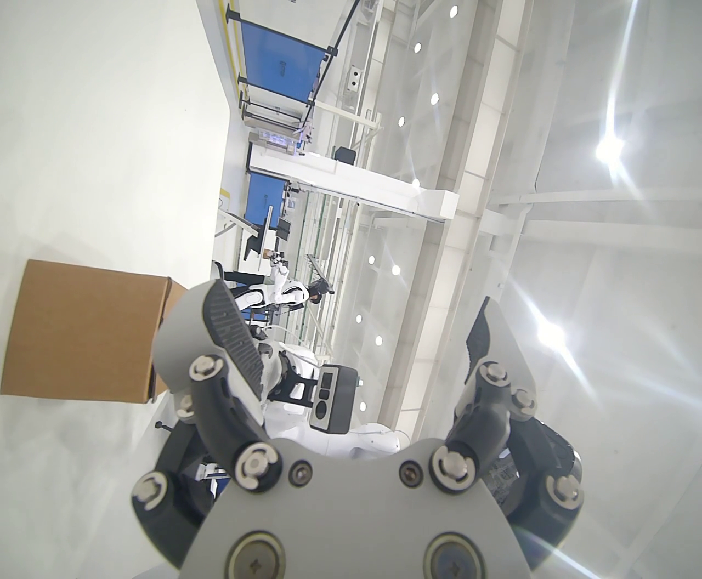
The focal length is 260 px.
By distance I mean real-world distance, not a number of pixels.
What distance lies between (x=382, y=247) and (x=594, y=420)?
191.80 inches

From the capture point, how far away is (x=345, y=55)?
518.1 centimetres

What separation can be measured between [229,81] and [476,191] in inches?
166.14

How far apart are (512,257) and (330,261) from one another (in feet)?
13.091

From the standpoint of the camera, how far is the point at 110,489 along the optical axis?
10.51 inches

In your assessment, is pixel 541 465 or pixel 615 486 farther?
pixel 615 486

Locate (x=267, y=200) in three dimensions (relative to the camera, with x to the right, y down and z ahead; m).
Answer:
(-1.797, -1.786, 5.189)

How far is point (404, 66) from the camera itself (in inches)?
218.09

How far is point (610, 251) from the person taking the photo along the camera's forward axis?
10.061 feet

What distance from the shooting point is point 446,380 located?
5.183 metres

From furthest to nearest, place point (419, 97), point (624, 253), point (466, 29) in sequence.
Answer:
point (419, 97) → point (466, 29) → point (624, 253)

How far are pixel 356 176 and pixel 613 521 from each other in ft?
20.530

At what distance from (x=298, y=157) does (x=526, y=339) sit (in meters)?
4.939

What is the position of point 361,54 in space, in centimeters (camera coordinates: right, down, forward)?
(6.6, -491.7, 524.1)

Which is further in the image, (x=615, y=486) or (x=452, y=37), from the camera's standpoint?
(x=452, y=37)

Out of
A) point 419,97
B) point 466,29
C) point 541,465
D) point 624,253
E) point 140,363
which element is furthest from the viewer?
point 419,97

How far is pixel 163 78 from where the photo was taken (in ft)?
0.875

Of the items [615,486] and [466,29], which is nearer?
[615,486]

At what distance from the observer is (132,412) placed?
320 mm

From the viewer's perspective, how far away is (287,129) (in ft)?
14.950

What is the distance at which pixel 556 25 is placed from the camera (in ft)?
10.833

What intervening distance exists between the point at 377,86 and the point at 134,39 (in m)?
6.805

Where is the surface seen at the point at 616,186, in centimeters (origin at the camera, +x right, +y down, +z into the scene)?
(313.3, -125.4, 294.2)
